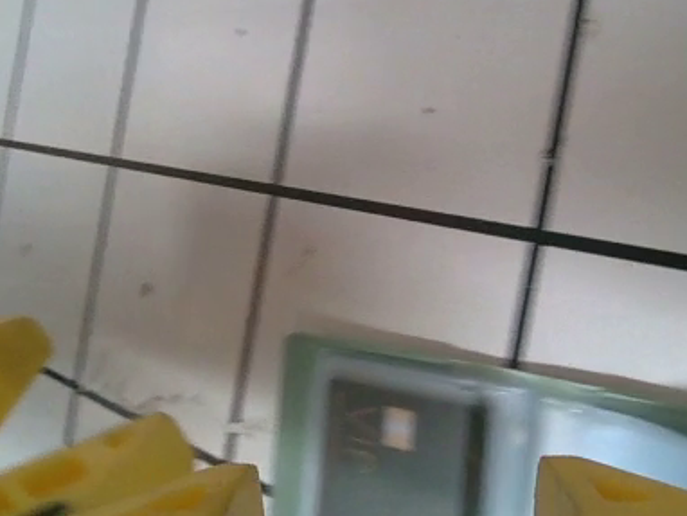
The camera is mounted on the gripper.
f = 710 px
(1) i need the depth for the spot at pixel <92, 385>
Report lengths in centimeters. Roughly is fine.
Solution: approx. 31cm
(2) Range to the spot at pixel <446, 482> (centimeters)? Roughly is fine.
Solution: approx. 20cm
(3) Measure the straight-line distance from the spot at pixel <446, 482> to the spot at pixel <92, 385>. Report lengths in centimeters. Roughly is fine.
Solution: approx. 18cm
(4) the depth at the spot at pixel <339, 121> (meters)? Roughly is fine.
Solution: approx. 0.23m
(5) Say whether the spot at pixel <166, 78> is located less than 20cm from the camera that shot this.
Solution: no
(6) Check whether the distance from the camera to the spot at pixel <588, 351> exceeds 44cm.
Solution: no
